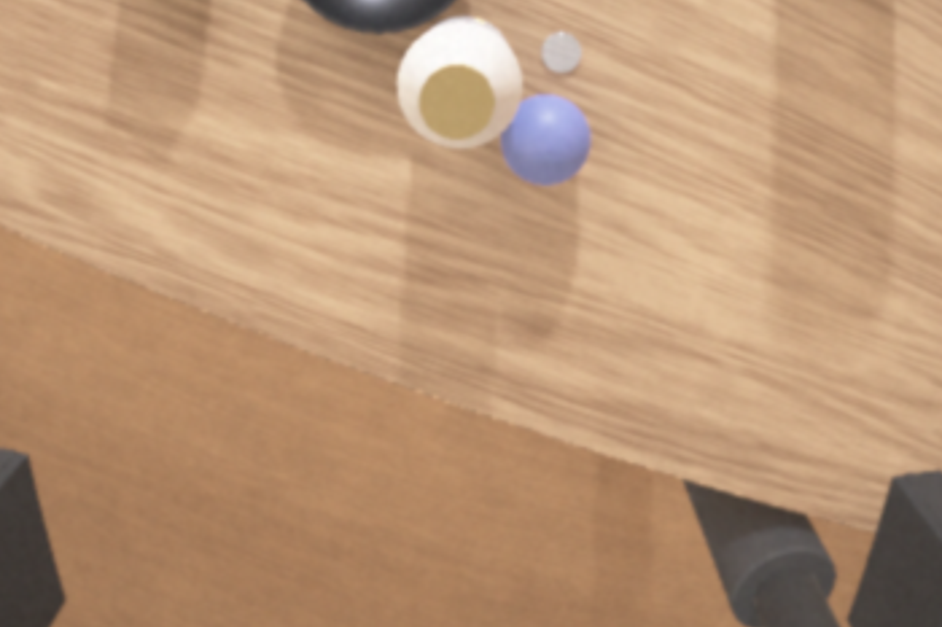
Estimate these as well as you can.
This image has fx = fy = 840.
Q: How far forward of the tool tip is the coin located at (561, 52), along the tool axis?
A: Roughly 16.6 inches ahead of the tips.
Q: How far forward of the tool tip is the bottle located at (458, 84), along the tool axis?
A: Roughly 9.7 inches ahead of the tips.
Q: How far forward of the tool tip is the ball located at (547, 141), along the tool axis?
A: Roughly 14.6 inches ahead of the tips.
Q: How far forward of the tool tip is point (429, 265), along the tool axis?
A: Roughly 16.7 inches ahead of the tips.
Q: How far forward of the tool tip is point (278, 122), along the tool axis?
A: Roughly 16.7 inches ahead of the tips.
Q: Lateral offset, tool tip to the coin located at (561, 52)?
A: 2.2 inches to the right, roughly.
